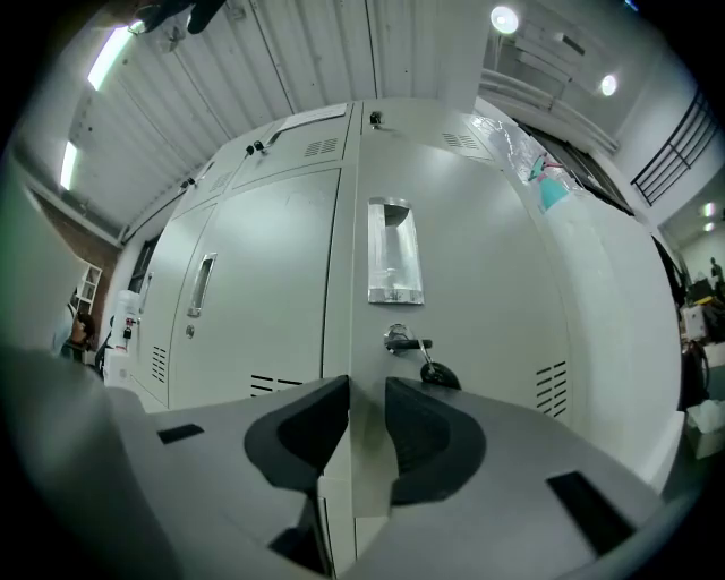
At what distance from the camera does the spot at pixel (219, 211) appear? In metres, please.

0.274 meters.

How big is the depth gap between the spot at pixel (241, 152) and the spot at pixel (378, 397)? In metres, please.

0.232 meters.

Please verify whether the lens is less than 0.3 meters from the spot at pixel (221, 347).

Yes.

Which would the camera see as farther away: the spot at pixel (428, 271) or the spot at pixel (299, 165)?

The spot at pixel (299, 165).

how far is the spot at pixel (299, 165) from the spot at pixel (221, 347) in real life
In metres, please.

0.340 meters.

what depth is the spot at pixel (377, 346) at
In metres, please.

0.159 meters.

